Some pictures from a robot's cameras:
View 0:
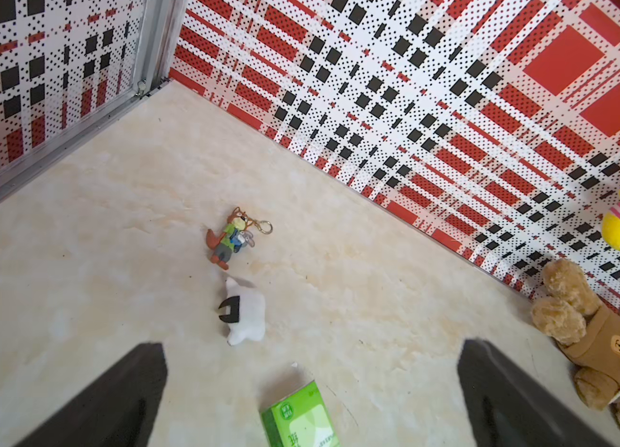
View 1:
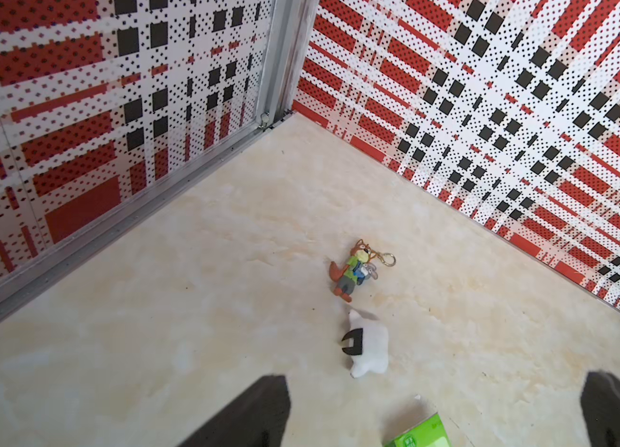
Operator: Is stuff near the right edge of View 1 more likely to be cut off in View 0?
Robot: no
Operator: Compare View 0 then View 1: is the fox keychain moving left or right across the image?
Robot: right
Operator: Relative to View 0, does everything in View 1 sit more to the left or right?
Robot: right
